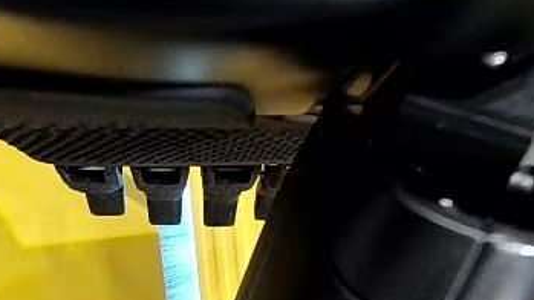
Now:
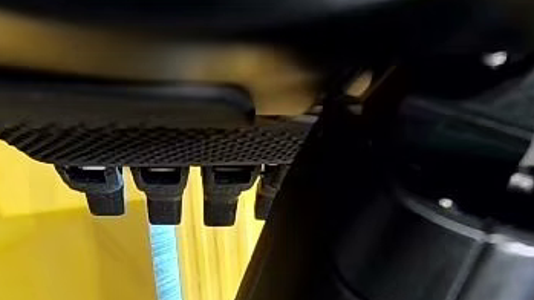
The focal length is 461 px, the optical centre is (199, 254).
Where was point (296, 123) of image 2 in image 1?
on the gripper
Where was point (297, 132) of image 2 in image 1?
on the gripper
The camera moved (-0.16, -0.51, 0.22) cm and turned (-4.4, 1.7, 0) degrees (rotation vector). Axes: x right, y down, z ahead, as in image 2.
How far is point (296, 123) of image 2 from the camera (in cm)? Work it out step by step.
In image 1: it moves with the camera, so can't triangulate
Estimated depth ≈ 6.4 cm
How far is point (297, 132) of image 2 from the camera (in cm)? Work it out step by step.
In image 1: it moves with the camera, so can't triangulate
Estimated depth ≈ 6.9 cm
